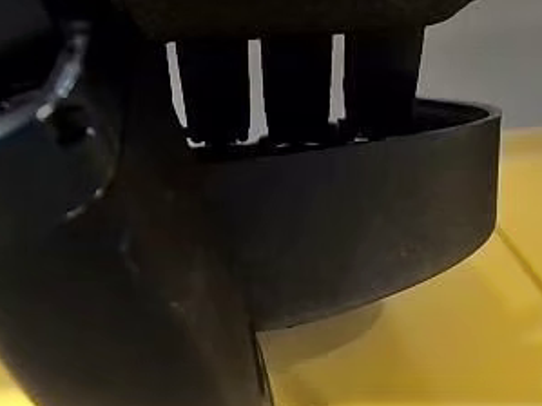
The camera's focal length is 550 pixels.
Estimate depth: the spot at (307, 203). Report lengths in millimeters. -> 86 millimeters
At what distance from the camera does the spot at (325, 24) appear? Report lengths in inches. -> 3.0 inches
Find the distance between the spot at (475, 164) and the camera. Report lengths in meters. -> 0.103 meters
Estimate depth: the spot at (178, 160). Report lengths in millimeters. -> 62 millimeters
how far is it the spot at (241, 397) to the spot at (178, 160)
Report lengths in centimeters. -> 3.1 centimeters
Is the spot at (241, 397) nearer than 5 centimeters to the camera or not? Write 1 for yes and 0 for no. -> 0
